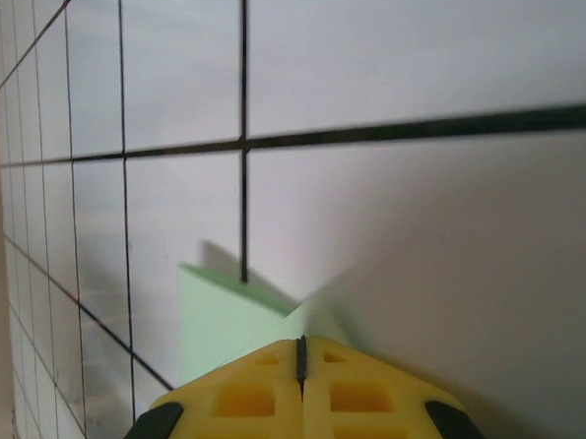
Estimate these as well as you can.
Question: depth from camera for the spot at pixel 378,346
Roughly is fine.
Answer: Roughly 84mm from the viewpoint.

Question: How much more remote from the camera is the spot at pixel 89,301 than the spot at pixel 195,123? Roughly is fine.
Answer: 116mm more distance.

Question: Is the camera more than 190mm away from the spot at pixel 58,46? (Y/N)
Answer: Y

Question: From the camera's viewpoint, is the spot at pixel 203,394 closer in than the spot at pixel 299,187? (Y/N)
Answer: Y

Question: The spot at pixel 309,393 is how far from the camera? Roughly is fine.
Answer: 66mm.

